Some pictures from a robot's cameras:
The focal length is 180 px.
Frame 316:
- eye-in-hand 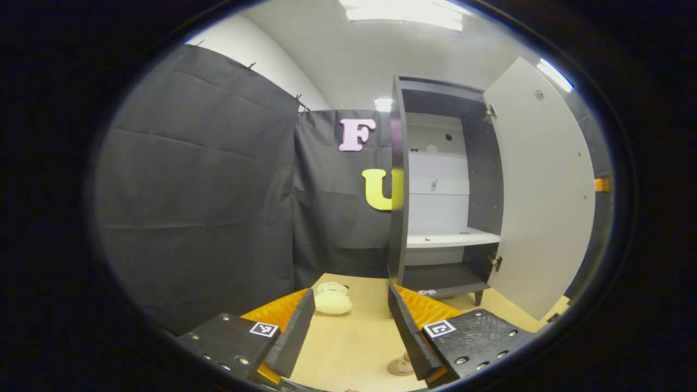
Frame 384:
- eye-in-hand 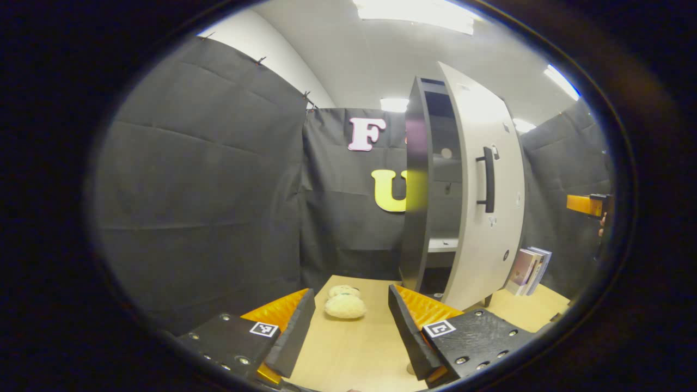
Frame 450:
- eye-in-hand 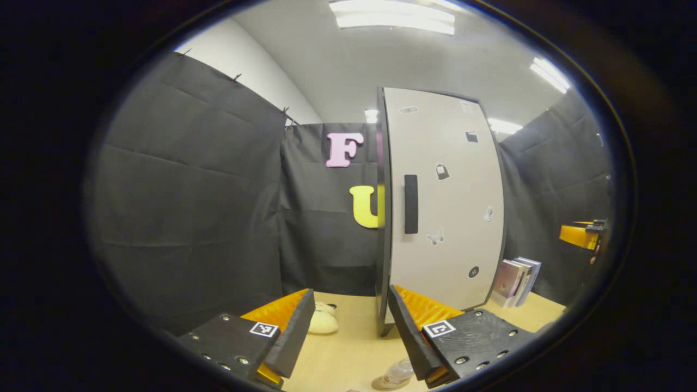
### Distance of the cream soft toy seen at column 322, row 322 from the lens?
About 52.4 cm

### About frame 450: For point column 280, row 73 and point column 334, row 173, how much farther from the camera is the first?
About 62.8 cm

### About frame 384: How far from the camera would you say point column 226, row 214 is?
About 77.4 cm

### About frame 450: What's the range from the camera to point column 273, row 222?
About 115.1 cm

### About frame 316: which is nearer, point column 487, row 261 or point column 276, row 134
Point column 487, row 261

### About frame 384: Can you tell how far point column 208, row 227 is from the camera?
About 67.2 cm

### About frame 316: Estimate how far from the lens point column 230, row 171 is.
About 83.5 cm

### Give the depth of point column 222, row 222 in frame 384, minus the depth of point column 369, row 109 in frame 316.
-61.4 cm

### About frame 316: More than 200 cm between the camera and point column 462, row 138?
No

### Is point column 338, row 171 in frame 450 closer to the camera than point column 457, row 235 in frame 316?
No

